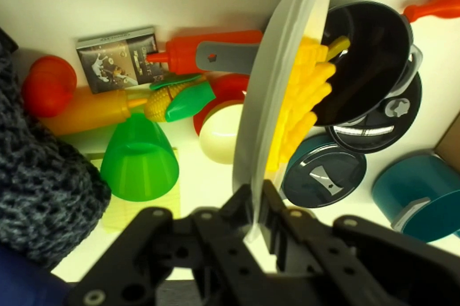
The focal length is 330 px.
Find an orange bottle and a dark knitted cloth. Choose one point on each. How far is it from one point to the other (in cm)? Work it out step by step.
Orange bottle: at (94, 111), depth ≈ 33.4 cm
Dark knitted cloth: at (13, 180), depth ≈ 21.5 cm
Gap in the image plane ≈ 6.6 cm
Depth gap = 33.4 - 21.5 = 11.9 cm
Straight-line distance = √(gap in the image plane² + depth gap²) = √(6.6² + 11.9²) = 13.6 cm
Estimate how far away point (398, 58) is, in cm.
29.1
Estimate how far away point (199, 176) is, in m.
0.451
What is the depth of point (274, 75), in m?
0.140
